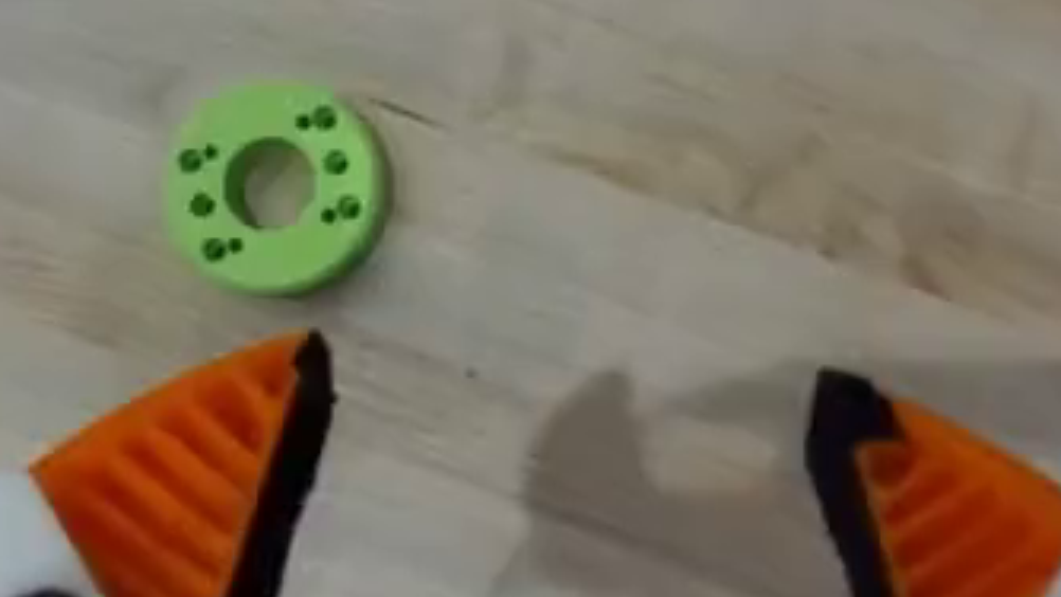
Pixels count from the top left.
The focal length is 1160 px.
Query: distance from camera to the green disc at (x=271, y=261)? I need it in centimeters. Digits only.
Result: 46
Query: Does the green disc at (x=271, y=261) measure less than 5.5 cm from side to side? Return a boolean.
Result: False
